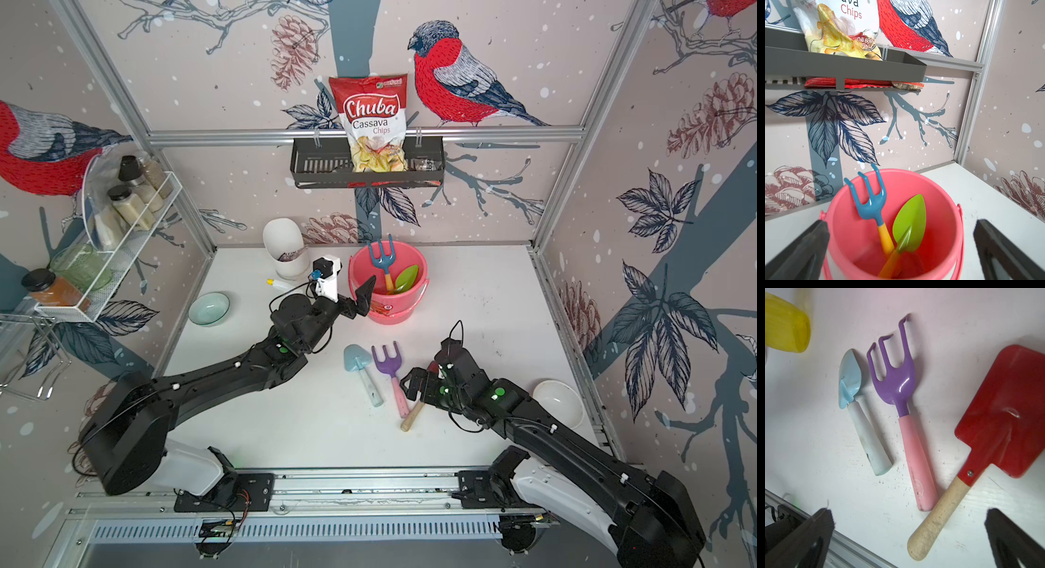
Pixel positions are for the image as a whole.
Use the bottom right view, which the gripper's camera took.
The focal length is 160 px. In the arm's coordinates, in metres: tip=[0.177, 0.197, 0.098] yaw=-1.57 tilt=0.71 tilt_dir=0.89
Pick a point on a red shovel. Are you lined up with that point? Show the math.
Red shovel: at (1024, 404)
Spot straight below the gripper: (951, 478)
Offset right in the image ~ 0.057 m
Offset up in the image ~ 0.067 m
Image right, in the arm's axes = (cos(yaw), sin(yaw)) = (cos(-1.57), sin(-1.57)) = (0.001, -1.000)
Image up, in the arm's axes = (-sin(yaw), cos(yaw)) = (1.000, 0.001)
Move = offset right * image right + offset up * image up = 0.057 * (0.001, -1.000) + 0.067 * (1.000, 0.001) = (0.067, -0.057) m
New position = tip + move = (0.177, 0.197) + (0.067, -0.057) = (0.244, 0.140) m
Distance to move = sqrt(0.067**2 + (-0.057)**2) = 0.088 m
Lined up (within 0.02 m)? 0.088 >= 0.02, so no
